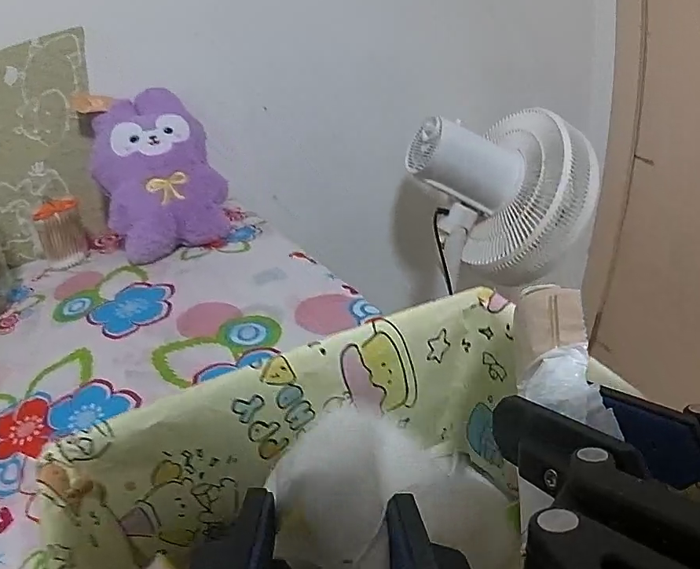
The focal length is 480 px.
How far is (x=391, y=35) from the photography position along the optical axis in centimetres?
69.7

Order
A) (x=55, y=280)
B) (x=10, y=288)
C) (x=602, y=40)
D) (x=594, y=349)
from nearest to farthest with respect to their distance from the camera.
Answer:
(x=10, y=288), (x=55, y=280), (x=602, y=40), (x=594, y=349)

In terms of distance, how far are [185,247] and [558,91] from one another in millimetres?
842

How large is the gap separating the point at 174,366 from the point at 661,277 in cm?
107.6

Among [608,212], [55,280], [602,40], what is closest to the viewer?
[55,280]

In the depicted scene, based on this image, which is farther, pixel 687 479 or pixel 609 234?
pixel 609 234

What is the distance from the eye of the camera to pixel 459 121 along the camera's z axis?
83.1cm

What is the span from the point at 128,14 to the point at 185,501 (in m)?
0.585

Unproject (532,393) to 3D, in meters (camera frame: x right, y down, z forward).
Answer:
(0.056, 0.031, 0.138)

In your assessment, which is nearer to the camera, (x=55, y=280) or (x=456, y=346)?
(x=456, y=346)

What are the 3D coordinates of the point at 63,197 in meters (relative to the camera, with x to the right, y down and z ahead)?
(-0.363, -0.128, 0.541)

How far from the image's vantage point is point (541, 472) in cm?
10.3

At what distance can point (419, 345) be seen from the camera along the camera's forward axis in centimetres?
19.8

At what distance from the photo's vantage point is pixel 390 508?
0.105 m

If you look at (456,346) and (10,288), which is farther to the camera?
(10,288)

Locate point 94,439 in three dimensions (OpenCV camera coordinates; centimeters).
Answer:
(-8.4, 4.8, 13.6)

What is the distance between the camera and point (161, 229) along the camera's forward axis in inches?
18.96

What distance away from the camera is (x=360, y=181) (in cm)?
78.2

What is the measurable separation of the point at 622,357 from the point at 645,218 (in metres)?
0.382

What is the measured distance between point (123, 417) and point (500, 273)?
630 millimetres

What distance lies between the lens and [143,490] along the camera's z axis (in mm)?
151

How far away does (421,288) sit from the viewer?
3.130 feet

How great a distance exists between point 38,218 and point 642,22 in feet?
3.804
